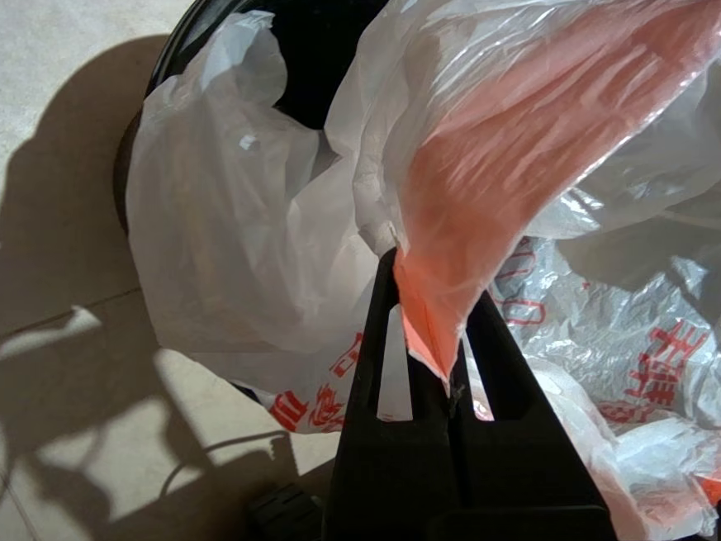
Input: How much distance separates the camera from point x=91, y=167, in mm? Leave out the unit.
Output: 474
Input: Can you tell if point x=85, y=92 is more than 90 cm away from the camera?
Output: nope
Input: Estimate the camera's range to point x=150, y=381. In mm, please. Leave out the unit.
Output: 517
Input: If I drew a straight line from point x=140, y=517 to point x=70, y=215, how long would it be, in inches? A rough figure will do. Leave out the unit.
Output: 12
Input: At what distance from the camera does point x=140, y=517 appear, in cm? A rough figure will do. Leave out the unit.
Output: 53
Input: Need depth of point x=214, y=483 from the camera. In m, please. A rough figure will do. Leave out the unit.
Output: 0.56
